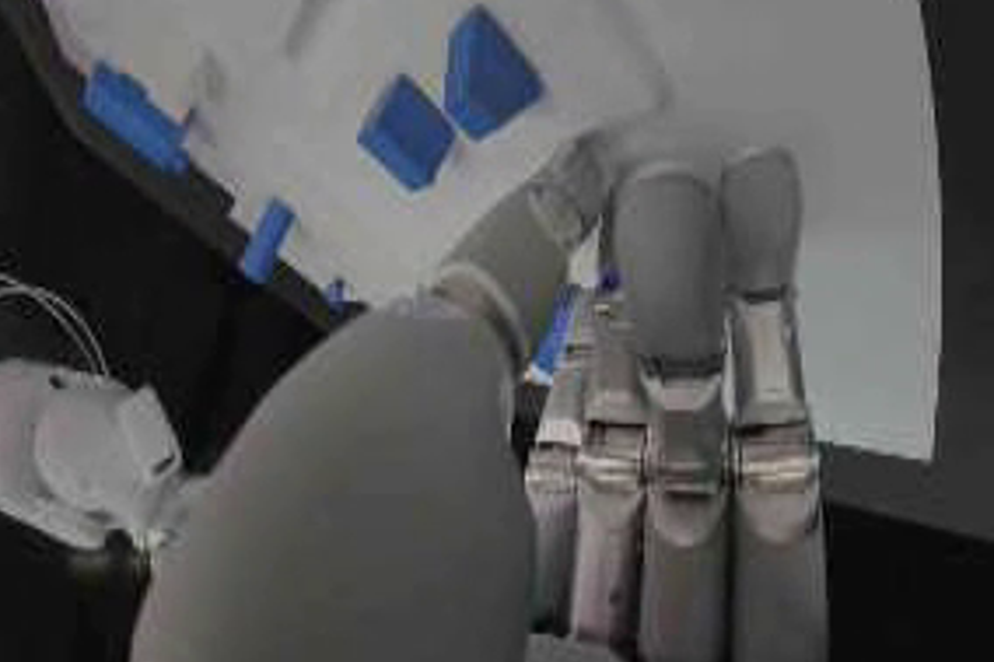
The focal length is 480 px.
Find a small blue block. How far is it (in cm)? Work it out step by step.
Location: (488, 82)
Edge pixels: (452, 38), (511, 117)
Apparent span = sqrt((511 - 452)^2 + (117 - 38)^2) = 99 px
Real span: about 1.8 cm
Distance = focal length * real span / apparent span = 480 * 1.8 / 99 = 8.7 cm
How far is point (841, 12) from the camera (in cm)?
5.9
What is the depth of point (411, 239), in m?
0.223
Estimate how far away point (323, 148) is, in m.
0.191
